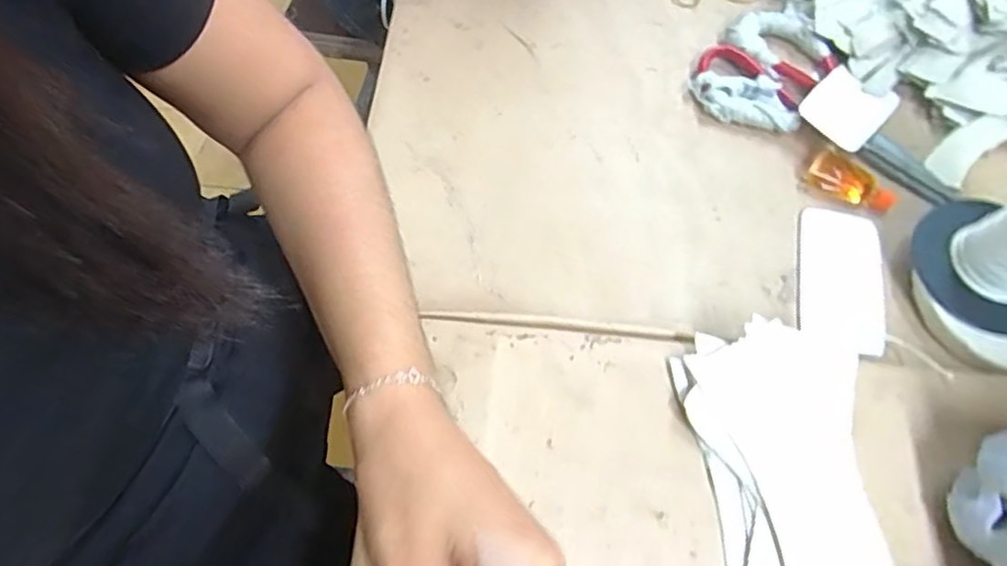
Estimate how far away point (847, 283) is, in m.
0.431
